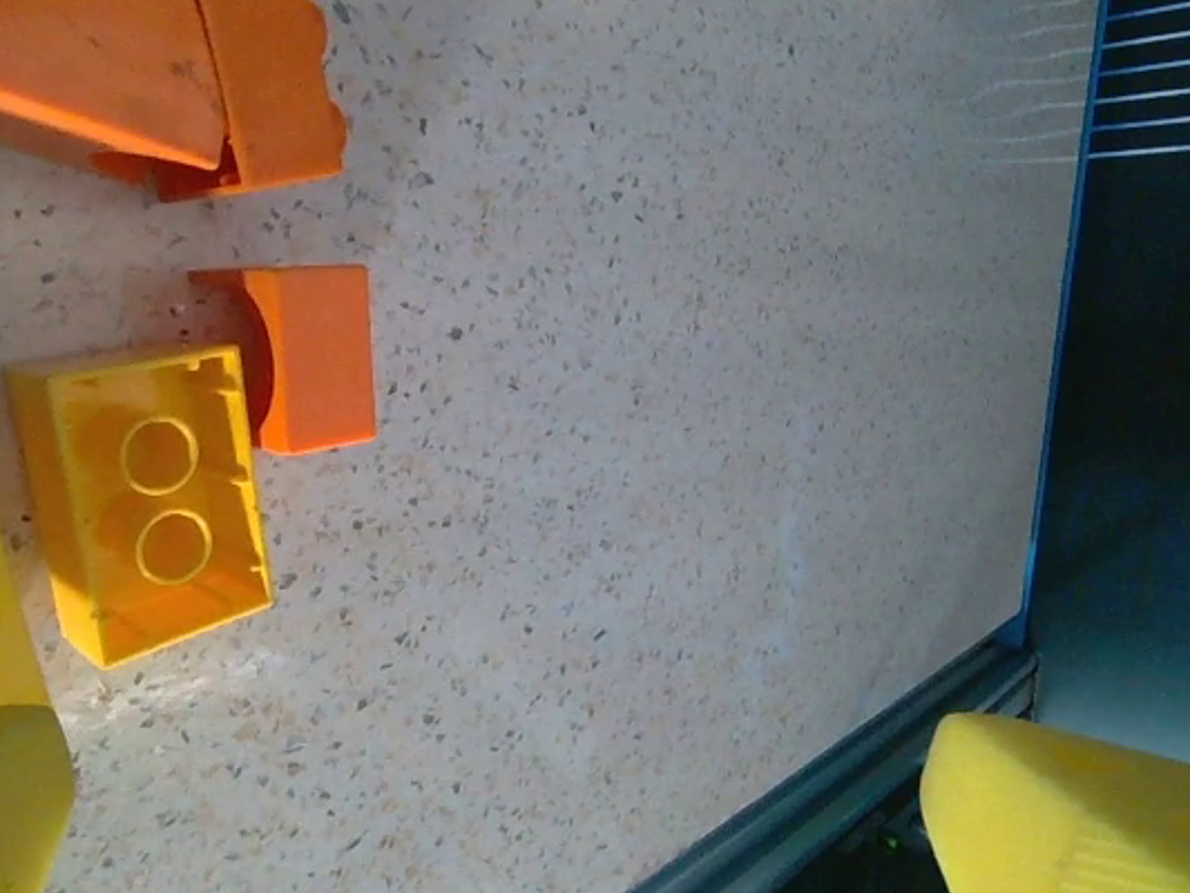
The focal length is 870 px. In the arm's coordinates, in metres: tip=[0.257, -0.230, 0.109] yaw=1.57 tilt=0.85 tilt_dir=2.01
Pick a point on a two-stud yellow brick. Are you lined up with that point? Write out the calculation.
Two-stud yellow brick: pixel (148, 505)
Going straight down, the gripper lands at: (174, 594)
Gap right in the picture: about -0.003 m
Gap up in the picture: about 0.016 m
Picture right, in the arm's axes = (cos(yaw), sin(yaw)) = (cos(1.57), sin(1.57)) = (0.001, 1.000)
Picture up, in the arm's axes = (-sin(yaw), cos(yaw)) = (-1.000, 0.001)
Move = gap right * picture right + gap up * picture up = -0.003 * (0.001, 1.000) + 0.016 * (-1.000, 0.001) = (-0.016, -0.003) m
Goal = tip + move = (0.257, -0.230) + (-0.016, -0.003) = (0.241, -0.233) m
Length of the move = sqrt((-0.016)^2 + (-0.003)^2) = 0.016 m
Lined up (within 0.02 m)? 0.016 < 0.02, so yes
